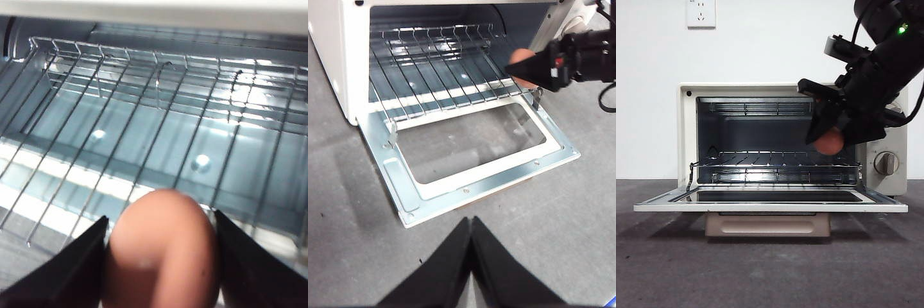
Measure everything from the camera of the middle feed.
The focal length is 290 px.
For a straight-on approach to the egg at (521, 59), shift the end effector 6.8 centimeters right and 5.3 centimeters up.
